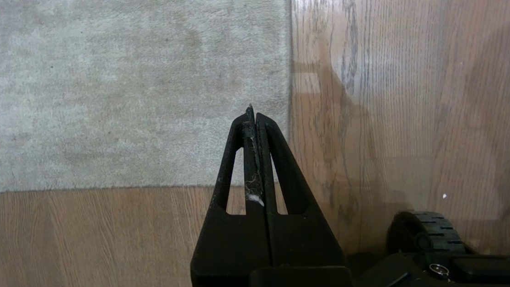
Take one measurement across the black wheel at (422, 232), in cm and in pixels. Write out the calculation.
Physical size: about 12.4 cm
Endpoints: (387, 233), (456, 232)
Size in the image = sqrt((456 - 387)^2 + (233 - 232)^2) = 69 px
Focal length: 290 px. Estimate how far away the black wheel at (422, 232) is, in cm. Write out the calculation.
Distance = focal length * physical size / size in the image = 290 * 12.4 / 69 = 52.1 cm
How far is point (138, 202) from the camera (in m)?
0.600
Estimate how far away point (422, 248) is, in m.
0.465
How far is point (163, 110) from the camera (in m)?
0.552
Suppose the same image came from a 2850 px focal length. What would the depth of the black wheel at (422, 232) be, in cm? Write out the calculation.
Distance = focal length * physical size / size in the image = 2850 * 12.4 / 69 = 512.2 cm
